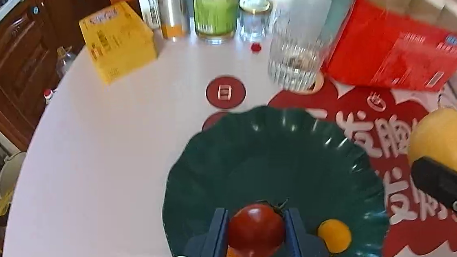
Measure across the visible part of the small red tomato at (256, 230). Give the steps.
Physical span: about 2.6 cm
Edges: (235, 252), (276, 211)
Span in the image = sqrt((276 - 235)^2 + (252 - 211)^2) = 58 px
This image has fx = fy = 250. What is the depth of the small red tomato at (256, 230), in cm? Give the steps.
Depth = focal length * physical span / span in the image = 250 * 2.6 / 58 = 11.2 cm
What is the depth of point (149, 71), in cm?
35.5
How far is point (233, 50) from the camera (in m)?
0.393
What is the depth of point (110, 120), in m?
0.306
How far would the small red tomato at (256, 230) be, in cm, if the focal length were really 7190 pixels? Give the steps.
Depth = focal length * physical span / span in the image = 7190 * 2.6 / 58 = 322.3 cm
